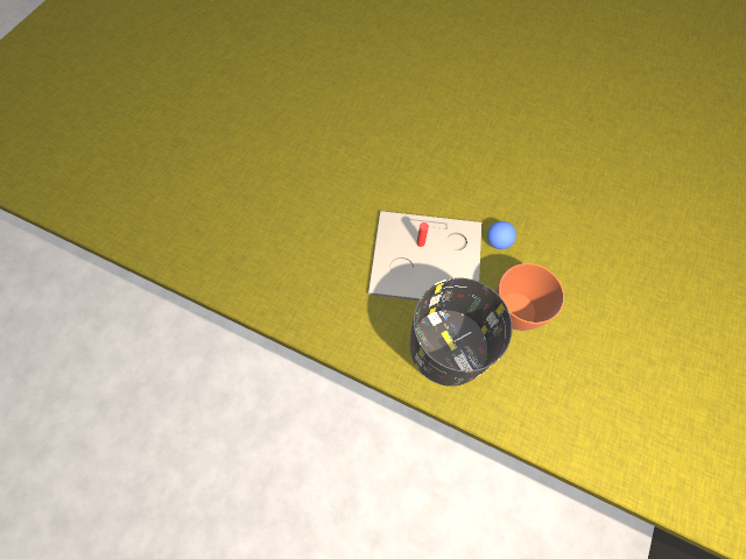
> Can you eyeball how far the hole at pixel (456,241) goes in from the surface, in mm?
6
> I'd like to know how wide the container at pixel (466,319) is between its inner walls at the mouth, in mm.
106
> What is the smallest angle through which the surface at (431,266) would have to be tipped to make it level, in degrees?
0
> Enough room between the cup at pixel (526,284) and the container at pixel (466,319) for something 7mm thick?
yes
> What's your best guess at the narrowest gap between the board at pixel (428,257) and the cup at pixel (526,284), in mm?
22
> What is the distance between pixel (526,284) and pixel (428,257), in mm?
136
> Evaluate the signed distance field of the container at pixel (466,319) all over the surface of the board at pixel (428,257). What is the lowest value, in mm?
8
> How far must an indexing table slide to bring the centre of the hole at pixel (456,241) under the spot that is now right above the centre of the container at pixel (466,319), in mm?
154
